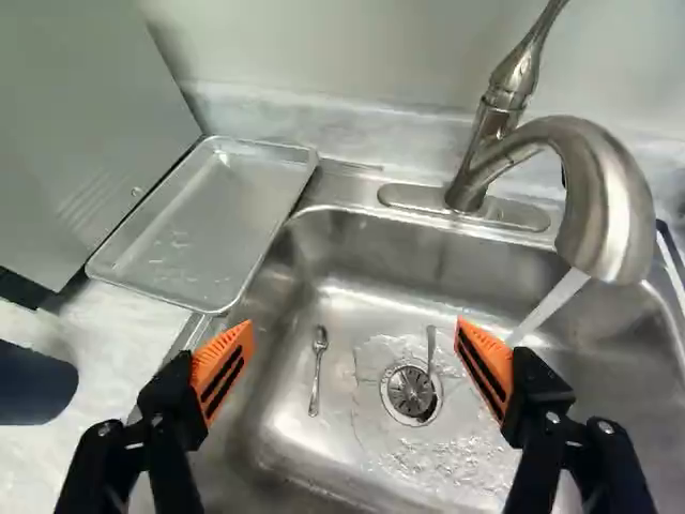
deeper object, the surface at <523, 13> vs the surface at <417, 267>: The surface at <417, 267>
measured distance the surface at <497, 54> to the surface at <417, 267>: 30.1 cm
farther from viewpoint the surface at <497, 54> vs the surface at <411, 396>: The surface at <411, 396>
